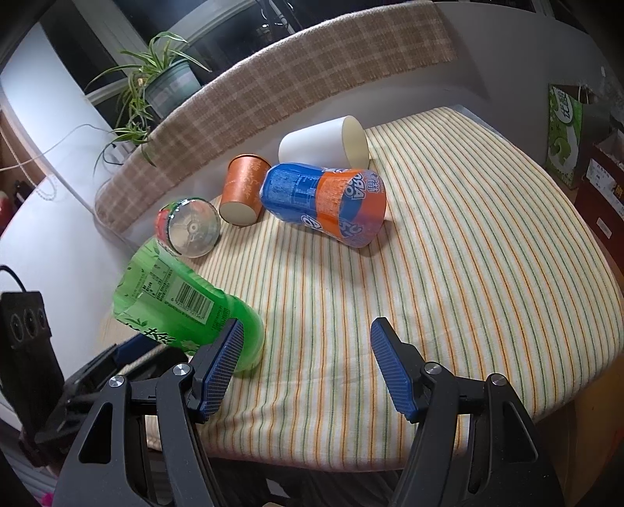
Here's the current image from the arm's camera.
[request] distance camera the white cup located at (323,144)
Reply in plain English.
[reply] Estimated at 23.1 cm.
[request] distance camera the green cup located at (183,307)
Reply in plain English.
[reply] Estimated at 13.3 cm.
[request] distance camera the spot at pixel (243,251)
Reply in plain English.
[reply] Estimated at 28.5 cm.
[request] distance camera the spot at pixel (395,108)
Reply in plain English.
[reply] Estimated at 34.3 cm.
